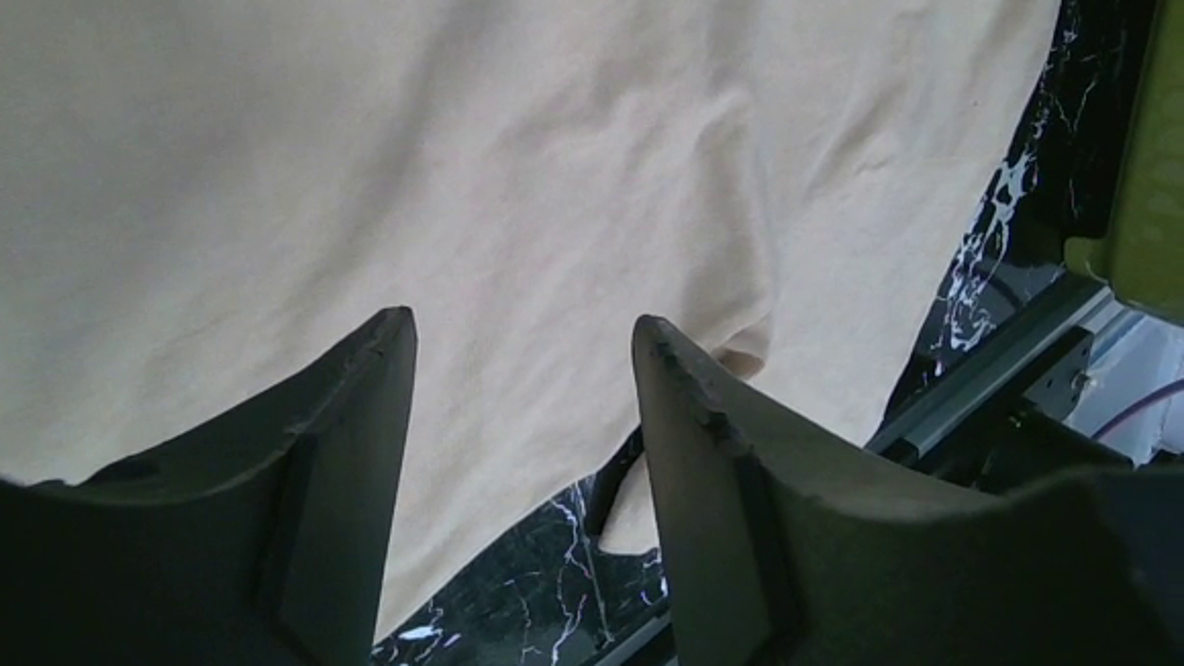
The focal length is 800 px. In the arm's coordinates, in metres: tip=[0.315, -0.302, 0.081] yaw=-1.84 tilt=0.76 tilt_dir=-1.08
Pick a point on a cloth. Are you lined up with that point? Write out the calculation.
Cloth: at (541, 41)
Spot straight below the gripper: (373, 227)
Offset right in the picture ≈ 0.049 m
Offset up in the picture ≈ 0.044 m
Picture right, in the arm's axes = (cos(yaw), sin(yaw)) = (cos(-1.84), sin(-1.84)) = (-0.266, -0.964)
Picture up, in the arm's axes = (-sin(yaw), cos(yaw)) = (0.964, -0.266)
Move = offset right × picture right + offset up × picture up = 0.049 × (-0.266, -0.964) + 0.044 × (0.964, -0.266) = (0.029, -0.059) m
Target = tip + move = (0.315, -0.302) + (0.029, -0.059) = (0.344, -0.361) m
Length of the move = √(0.029² + (-0.059)²) = 0.066 m
Lined up (within 0.02 m)? 0.066 ≥ 0.02, so no
